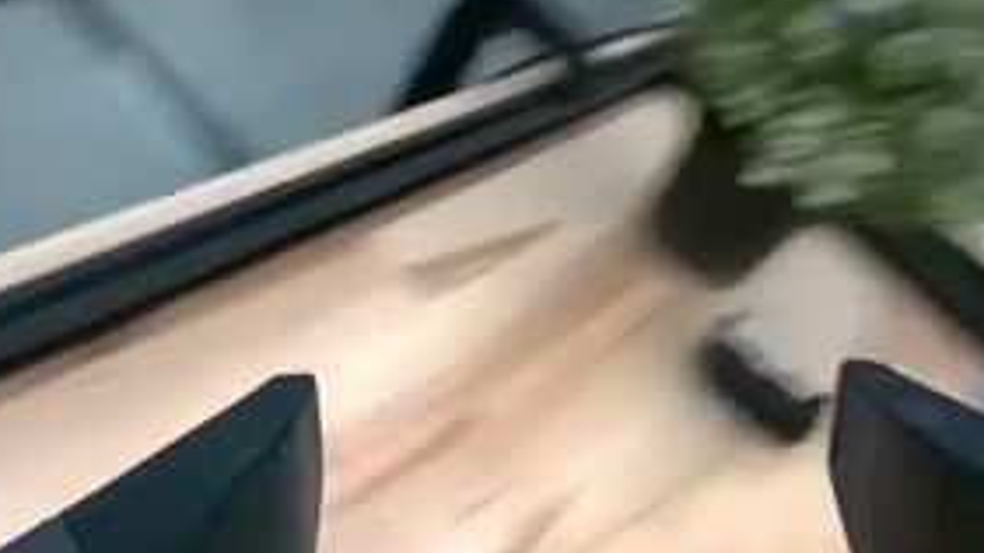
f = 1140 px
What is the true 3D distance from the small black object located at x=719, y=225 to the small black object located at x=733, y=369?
Roughly 77 millimetres.
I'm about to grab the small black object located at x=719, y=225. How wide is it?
61 millimetres or so.
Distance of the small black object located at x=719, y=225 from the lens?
It's 547 millimetres away.
